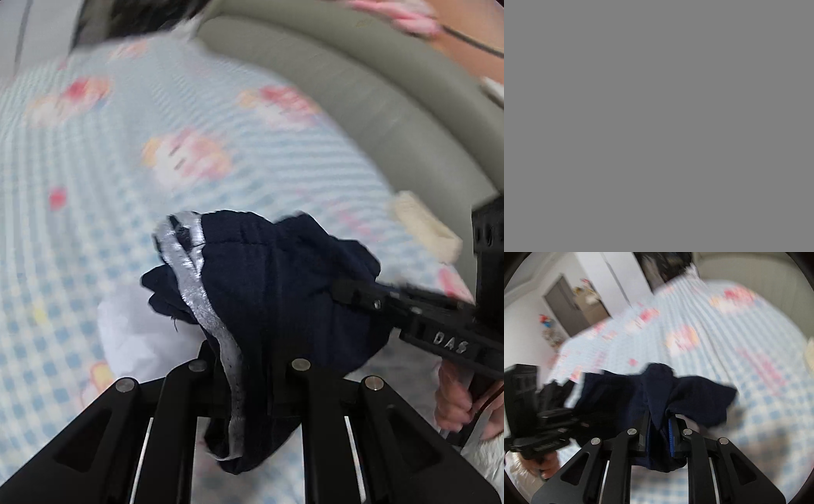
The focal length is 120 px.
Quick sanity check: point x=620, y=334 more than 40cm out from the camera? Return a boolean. True
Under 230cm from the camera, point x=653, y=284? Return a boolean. True
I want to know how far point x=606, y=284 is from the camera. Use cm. About 127.3cm from the camera.
